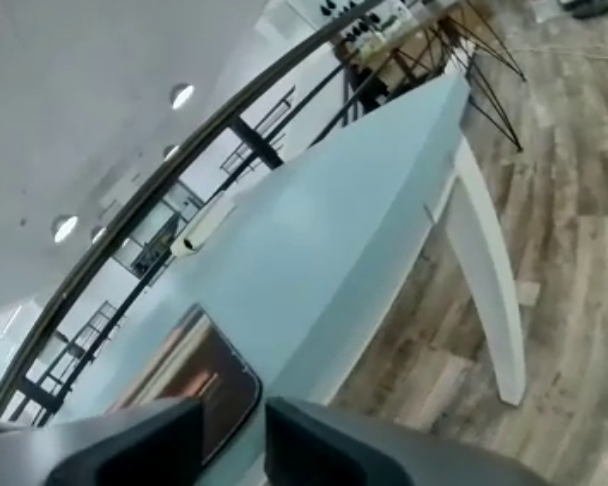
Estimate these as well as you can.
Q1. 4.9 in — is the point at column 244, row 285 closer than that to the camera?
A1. No.

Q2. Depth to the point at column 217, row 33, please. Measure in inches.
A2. Roughly 145.8 in.

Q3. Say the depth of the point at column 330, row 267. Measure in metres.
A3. Roughly 0.153 m.

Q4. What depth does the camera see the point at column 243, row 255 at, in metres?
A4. Roughly 0.284 m.

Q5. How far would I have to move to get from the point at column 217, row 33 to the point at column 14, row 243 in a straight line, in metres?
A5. Roughly 5.377 m.

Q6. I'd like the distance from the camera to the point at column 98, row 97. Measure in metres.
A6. Roughly 3.254 m.

